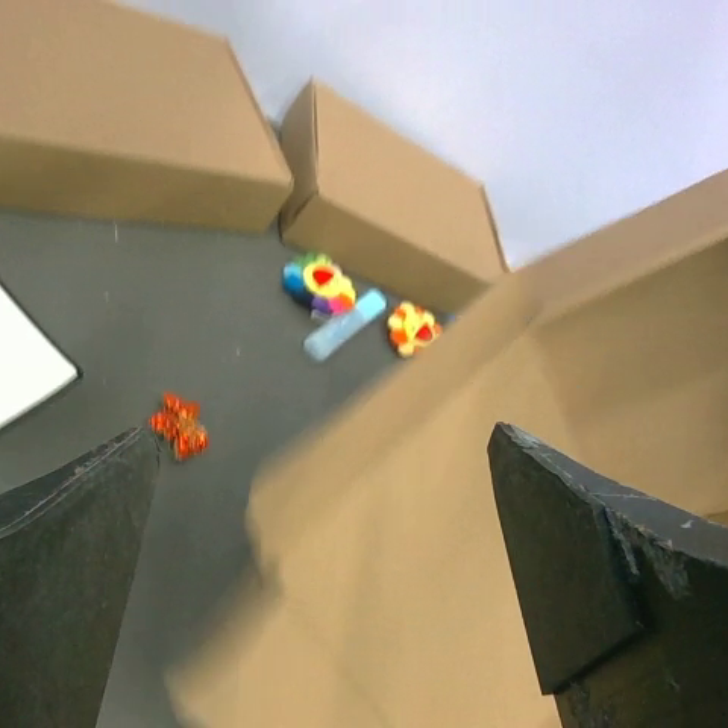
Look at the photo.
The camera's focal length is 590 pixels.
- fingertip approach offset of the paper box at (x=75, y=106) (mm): 312
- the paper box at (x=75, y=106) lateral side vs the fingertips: left
